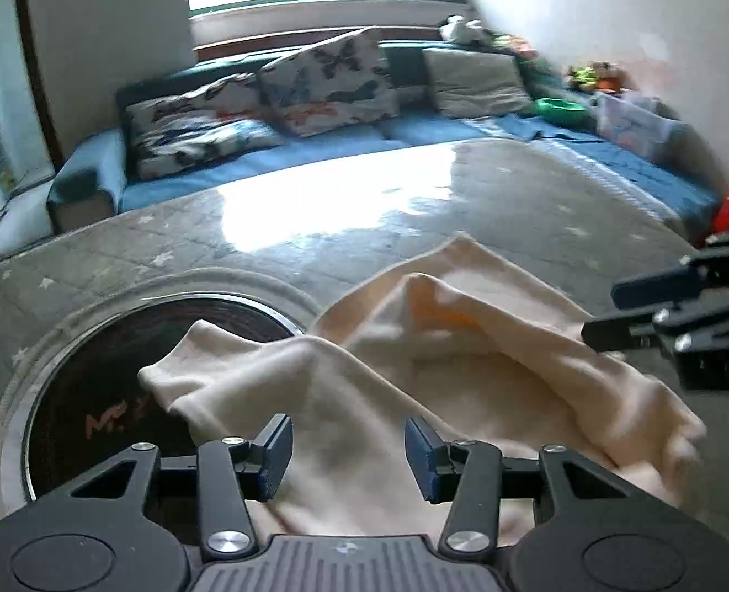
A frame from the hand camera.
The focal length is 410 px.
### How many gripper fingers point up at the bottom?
There are two gripper fingers.

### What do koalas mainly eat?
Koalas mainly eat eucalyptus leaves.

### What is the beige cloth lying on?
the table

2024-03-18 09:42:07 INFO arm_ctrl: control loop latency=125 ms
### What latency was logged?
The logged latency was 125 ms.

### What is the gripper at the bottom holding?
nothing, its jaws are open

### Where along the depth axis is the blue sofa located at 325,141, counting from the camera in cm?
160.6 cm.

